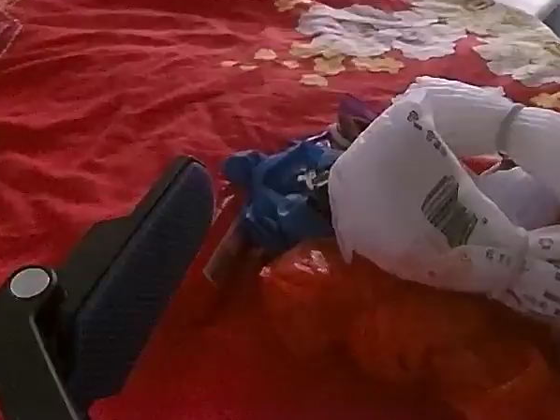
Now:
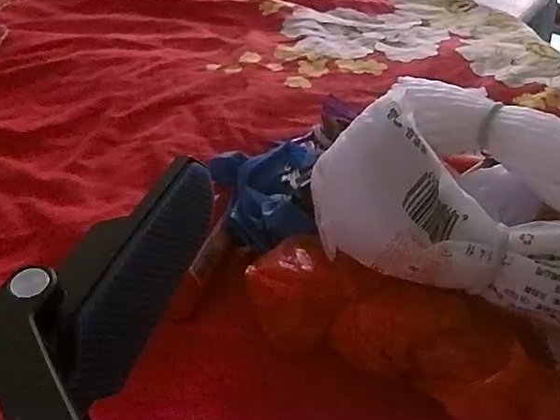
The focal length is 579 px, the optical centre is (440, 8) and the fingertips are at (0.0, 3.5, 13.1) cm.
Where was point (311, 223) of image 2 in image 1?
[327, 225]
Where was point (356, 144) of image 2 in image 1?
[375, 146]
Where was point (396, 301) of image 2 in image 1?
[414, 306]
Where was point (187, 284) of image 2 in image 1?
[195, 286]
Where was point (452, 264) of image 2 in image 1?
[471, 269]
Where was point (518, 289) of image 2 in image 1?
[537, 294]
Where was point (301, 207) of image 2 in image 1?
[316, 209]
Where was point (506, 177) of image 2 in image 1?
[525, 180]
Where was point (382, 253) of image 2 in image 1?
[400, 257]
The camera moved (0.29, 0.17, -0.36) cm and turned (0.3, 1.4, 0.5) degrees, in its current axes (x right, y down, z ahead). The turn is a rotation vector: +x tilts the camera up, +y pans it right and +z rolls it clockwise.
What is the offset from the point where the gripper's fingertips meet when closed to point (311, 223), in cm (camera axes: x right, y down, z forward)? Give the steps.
In image 1: (327, 225)
Lens distortion: too large to triangulate
Depth ≈ 26.6 cm
Right of the camera ≈ -6.4 cm
Down from the camera ≈ 10.6 cm
From the fingertips = (right, down, depth) − fingertips = (-6.4, 10.6, 26.6) − (0.0, 3.5, 13.1) = (-6.4, 7.1, 13.5) cm
If I closed now, would that point be between the fingertips? no
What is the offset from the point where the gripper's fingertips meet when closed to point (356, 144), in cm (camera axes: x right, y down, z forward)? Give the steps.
In image 1: (375, 146)
Lens distortion: small
Corrected for the turn = (375, 146) rotated by (-0.3, -1.4, -0.5) degrees = (362, 150)
Disparity in x = 362 − 356 = 6 px, too small to triangulate
Depth ≈ 20.7 cm
Right of the camera ≈ -3.1 cm
Down from the camera ≈ 5.0 cm
From the fingertips = (right, down, depth) − fingertips = (-3.1, 5.0, 20.7) − (0.0, 3.5, 13.1) = (-3.1, 1.5, 7.6) cm
If I closed now, would that point be between the fingertips? no
